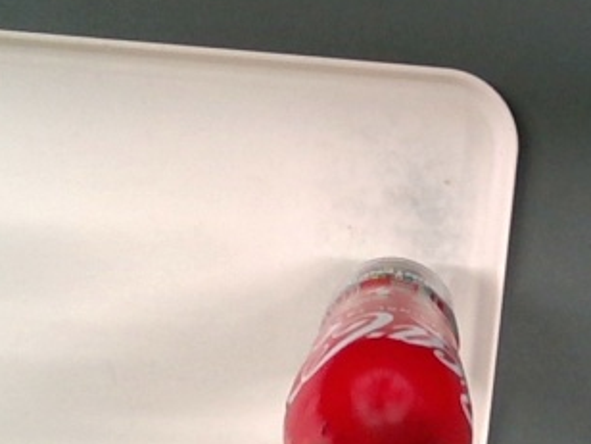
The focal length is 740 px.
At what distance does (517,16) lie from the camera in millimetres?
328

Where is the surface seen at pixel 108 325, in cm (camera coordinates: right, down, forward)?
(-8.8, 5.0, 36.8)

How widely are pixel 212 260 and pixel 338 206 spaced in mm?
65

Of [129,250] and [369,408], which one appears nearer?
[369,408]

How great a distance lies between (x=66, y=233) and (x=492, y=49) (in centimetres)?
21.7

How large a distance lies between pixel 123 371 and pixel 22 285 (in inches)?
2.48

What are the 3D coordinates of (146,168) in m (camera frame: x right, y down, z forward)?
(-0.068, -0.025, 0.358)

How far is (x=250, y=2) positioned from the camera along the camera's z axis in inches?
13.59

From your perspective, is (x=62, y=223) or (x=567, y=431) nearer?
(x=567, y=431)

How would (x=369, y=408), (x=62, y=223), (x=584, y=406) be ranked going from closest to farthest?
(x=369, y=408)
(x=584, y=406)
(x=62, y=223)

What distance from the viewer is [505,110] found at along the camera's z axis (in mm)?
327

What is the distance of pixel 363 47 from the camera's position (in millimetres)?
339

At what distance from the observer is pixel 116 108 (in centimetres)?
35.8

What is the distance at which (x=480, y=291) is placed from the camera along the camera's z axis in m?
0.34

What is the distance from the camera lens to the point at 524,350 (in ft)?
1.12

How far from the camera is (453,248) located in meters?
0.34

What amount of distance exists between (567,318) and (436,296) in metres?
0.11

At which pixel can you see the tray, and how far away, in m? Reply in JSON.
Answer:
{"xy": [68, 298], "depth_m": 0.369}

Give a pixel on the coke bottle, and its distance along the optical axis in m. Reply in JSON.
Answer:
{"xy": [375, 393], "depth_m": 0.168}
